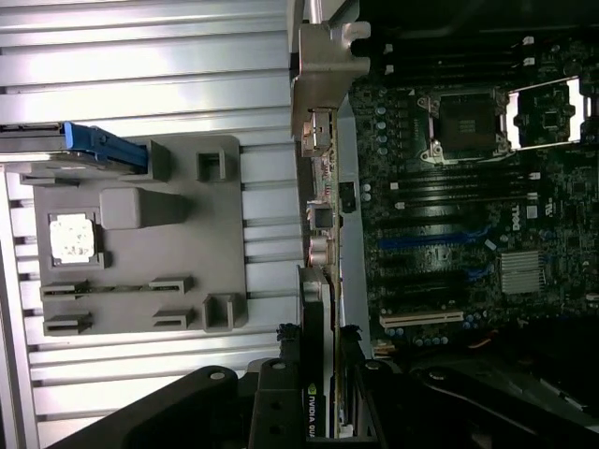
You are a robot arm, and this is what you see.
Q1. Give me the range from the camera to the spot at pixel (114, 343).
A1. Around 407 mm.

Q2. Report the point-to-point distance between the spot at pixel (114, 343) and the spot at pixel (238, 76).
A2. Around 323 mm.

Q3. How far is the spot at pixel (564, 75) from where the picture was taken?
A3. Around 381 mm.

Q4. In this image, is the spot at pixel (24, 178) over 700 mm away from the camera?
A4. No.

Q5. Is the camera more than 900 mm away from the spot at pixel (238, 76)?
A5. No.

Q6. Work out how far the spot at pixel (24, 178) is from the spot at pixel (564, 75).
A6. Around 551 mm.

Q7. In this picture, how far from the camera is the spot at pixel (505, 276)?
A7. Around 390 mm.

